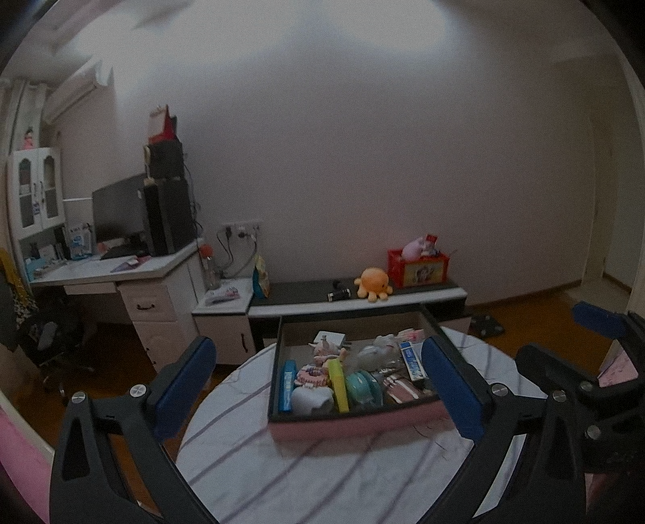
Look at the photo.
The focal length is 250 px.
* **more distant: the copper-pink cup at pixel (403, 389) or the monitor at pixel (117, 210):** The monitor
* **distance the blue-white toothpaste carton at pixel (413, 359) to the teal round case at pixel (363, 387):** 92 millimeters
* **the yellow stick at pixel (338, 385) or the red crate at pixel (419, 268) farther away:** The red crate
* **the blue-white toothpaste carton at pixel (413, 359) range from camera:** 327 millimeters
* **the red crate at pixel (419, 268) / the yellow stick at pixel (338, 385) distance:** 1121 millimeters
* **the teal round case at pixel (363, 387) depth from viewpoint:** 291 millimeters
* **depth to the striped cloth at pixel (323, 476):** 206 millimeters
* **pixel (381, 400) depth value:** 279 millimeters
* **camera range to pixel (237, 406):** 311 millimeters
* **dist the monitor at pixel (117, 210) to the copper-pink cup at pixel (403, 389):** 1638 millimeters
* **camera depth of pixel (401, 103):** 1165 millimeters
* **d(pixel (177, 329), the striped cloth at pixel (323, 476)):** 1006 millimeters
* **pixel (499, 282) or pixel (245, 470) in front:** Pixel (245, 470)
